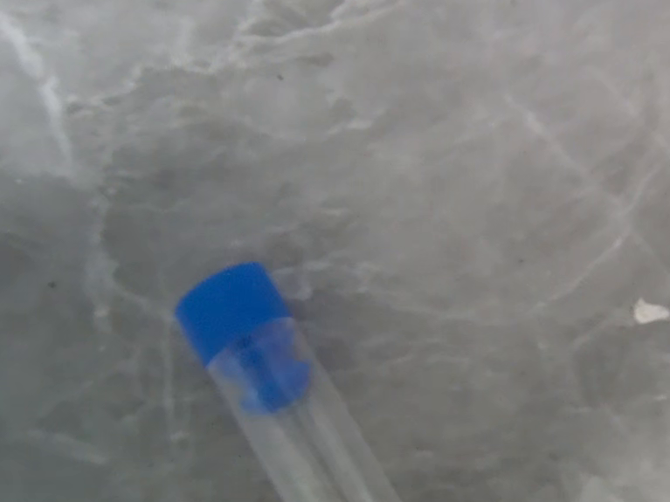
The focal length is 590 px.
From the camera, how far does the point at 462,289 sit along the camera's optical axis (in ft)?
0.33

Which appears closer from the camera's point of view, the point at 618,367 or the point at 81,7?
the point at 618,367

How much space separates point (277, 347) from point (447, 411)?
0.03 meters

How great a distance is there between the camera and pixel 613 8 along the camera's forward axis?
0.10m

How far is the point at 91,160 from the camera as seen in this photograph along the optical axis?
4.67 inches

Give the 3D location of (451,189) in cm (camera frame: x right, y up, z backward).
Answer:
(2.1, 1.0, -10.3)

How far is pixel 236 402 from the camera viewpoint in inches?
4.10

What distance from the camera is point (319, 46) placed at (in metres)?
0.11

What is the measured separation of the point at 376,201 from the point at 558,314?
0.04m

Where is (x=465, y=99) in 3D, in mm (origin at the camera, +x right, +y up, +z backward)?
(24, 25, -105)

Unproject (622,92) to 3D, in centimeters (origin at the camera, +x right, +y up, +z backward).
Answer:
(5.1, 2.6, -9.9)

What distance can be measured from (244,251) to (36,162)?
40mm

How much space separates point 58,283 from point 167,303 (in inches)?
0.76

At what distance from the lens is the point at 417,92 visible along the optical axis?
0.11 metres

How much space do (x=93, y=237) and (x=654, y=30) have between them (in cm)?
10.4

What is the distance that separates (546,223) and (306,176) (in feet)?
0.14

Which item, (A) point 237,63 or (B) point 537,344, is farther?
(A) point 237,63

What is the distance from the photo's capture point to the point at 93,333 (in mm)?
113

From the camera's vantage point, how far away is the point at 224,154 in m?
0.11

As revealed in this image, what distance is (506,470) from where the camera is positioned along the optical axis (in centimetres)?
9.2

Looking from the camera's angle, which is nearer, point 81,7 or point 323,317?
point 323,317
